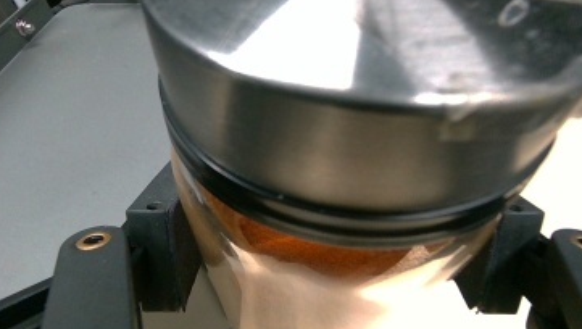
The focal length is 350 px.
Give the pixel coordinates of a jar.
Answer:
(347, 123)

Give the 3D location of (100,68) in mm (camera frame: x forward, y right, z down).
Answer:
(218, -122, -61)

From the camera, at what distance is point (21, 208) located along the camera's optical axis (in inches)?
5.87

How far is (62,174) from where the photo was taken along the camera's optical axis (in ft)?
0.53

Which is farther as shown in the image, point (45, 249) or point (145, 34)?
point (145, 34)

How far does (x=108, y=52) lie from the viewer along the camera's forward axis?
0.759 feet

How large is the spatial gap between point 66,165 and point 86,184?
1.8cm

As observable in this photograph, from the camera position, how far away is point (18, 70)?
216 millimetres

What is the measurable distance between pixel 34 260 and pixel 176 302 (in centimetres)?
9.6

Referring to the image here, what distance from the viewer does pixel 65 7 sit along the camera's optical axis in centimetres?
27.6

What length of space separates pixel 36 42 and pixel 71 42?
0.03 metres

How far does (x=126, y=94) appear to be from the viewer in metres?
0.20

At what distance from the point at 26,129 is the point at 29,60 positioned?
0.07m

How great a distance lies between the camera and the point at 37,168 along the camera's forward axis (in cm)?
16.4

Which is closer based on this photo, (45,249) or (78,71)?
(45,249)

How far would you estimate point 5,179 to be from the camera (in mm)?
159

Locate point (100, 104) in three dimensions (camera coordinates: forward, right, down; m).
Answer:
(0.195, -0.108, -0.035)
